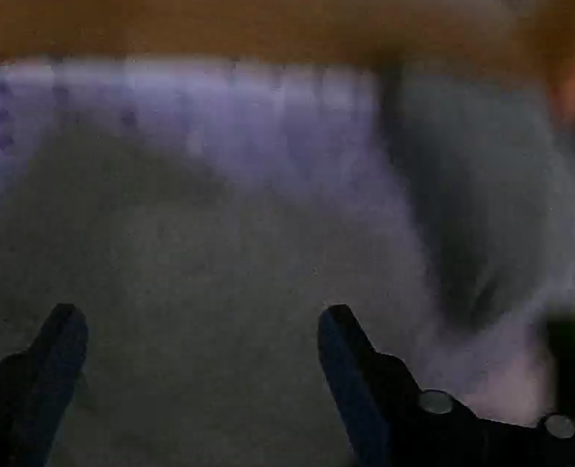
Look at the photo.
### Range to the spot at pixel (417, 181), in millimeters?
354 mm

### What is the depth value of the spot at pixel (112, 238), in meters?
0.23 m

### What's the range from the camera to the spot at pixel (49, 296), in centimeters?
20 cm

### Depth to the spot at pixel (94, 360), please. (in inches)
8 in

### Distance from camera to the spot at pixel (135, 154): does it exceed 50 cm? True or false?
false

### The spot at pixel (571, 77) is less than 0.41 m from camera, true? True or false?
false

